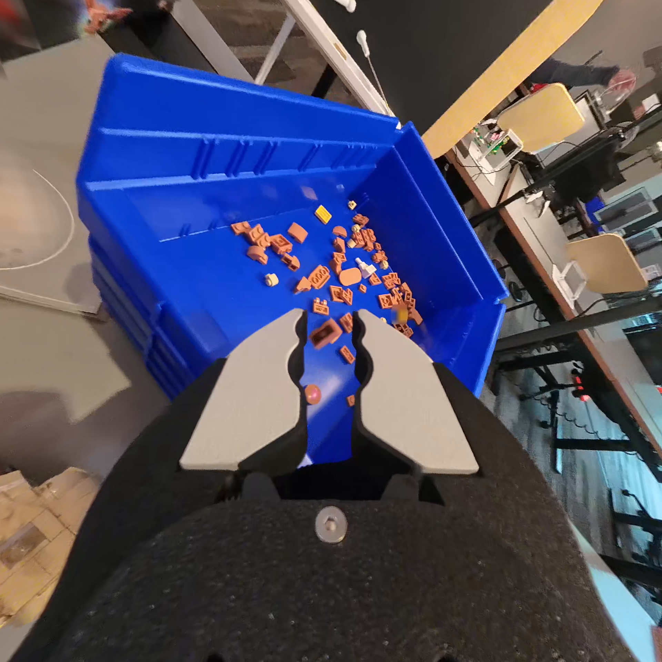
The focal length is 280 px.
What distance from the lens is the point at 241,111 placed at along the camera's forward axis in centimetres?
14.3

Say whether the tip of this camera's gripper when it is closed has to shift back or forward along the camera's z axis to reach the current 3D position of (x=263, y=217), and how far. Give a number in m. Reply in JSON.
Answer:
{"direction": "forward", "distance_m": 0.103}

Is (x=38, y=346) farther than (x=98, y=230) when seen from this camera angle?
Yes

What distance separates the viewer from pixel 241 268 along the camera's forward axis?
0.219 metres

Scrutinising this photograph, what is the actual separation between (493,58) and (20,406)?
546 mm

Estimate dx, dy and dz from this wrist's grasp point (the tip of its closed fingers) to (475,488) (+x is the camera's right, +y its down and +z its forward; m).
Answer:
(0.032, 0.043, -0.084)

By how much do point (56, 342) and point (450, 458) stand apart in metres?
0.312

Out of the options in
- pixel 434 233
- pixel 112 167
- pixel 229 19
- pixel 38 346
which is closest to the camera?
pixel 112 167

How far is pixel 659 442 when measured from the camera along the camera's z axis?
1.686m

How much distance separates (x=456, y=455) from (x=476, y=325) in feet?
0.762

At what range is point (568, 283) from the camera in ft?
4.928

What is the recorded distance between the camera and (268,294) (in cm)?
22.7

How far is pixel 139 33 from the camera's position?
0.364 m

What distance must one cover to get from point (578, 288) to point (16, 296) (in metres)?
2.045

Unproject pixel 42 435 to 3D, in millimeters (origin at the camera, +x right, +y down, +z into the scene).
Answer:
(-224, 82, 216)

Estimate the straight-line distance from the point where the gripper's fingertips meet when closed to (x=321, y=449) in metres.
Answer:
0.116

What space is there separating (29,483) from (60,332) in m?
0.116

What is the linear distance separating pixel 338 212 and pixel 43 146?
296 millimetres

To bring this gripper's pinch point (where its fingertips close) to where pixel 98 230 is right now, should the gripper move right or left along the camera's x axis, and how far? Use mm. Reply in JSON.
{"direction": "left", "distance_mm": 111}

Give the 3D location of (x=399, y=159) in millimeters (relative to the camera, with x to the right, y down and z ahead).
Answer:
(75, -186, 302)

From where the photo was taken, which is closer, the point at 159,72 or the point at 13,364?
the point at 159,72

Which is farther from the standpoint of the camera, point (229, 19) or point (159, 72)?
point (229, 19)

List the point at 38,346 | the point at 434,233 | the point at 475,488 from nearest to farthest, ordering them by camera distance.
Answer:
the point at 475,488
the point at 38,346
the point at 434,233

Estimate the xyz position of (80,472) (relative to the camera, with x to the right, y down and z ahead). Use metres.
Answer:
(-0.164, 0.093, 0.182)

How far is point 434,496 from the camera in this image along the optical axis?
60 mm

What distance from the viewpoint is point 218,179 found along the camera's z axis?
0.170 m

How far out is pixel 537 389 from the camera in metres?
2.665
